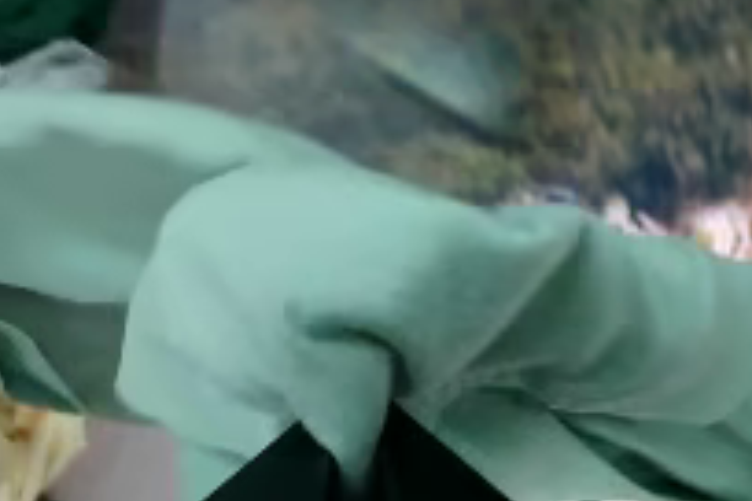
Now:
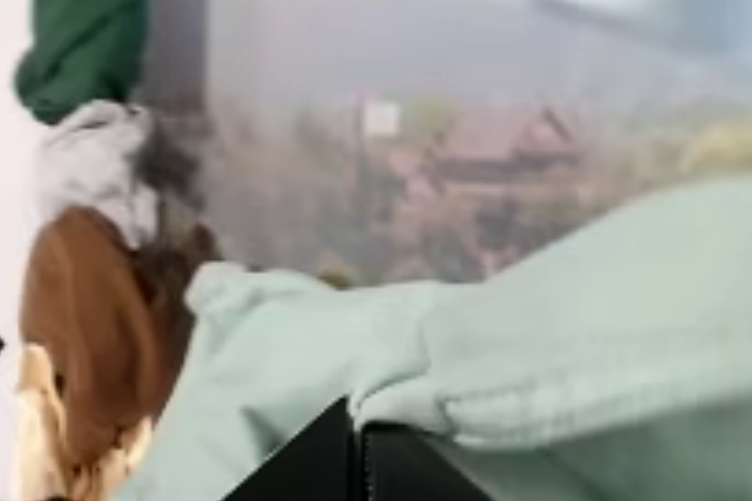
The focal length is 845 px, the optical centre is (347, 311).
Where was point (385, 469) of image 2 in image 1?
on the gripper
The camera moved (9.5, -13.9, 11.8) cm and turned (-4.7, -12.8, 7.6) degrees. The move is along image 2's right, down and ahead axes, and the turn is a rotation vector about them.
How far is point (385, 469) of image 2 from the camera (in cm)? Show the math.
Match in image 1: it moves with the camera, so can't triangulate
Depth by eye ≈ 15.6 cm
